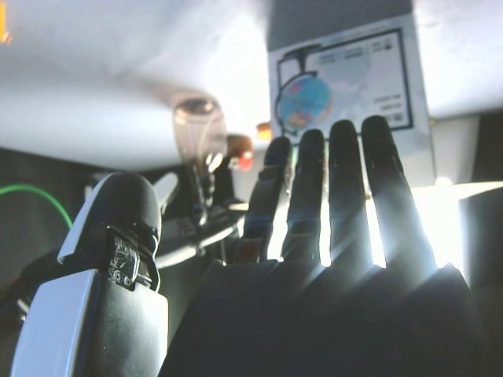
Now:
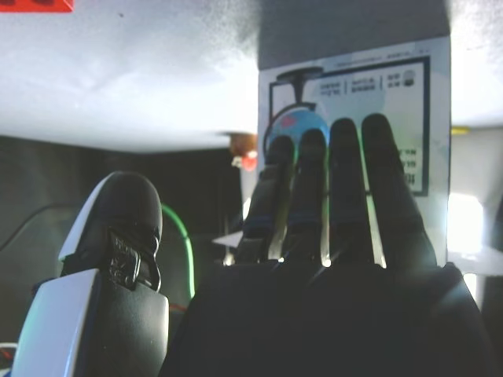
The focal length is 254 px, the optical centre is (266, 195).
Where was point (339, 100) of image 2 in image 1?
[336, 66]
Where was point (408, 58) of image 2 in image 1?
[385, 30]
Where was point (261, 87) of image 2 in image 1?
[270, 65]
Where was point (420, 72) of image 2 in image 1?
[396, 39]
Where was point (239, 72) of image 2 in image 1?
[251, 56]
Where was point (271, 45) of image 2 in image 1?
[280, 24]
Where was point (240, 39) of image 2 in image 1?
[257, 18]
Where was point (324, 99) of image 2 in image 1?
[324, 66]
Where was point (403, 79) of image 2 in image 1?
[384, 45]
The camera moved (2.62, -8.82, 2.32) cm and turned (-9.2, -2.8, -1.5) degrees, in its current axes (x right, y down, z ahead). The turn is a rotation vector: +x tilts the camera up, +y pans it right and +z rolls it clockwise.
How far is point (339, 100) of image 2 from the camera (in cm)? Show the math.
Match in image 1: (336, 66)
Lens distortion: small
With the camera's turn undone = (336, 66) rotated by (9.2, 2.8, 1.5) degrees = (362, 9)
Shift in y = 9 - 100 = -91 px
Pixels from centre = 9 - 195 = -186 px
Depth = (focal length * move down - pixels from centre * move ahead) / shift = (254 * (-8.82) - (-186) * 2.32) / (-91) = (-2240.28 - (-431.52)) / (-91) = -1808.76 / (-91) = 19.9 cm
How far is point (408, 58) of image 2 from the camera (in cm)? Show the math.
Match in image 1: (385, 30)
Lens distortion: small
With the camera's turn undone = (385, 30) rotated by (9.2, 2.8, 1.5) degrees = (423, -37)
Shift in y = -37 - 58 = -95 px
Pixels from centre = -37 - 195 = -232 px
Depth = (focal length * move down - pixels from centre * move ahead) / shift = (254 * (-8.82) - (-232) * 2.32) / (-95) = (-2240.28 - (-538.24)) / (-95) = -1702.04 / (-95) = 17.9 cm
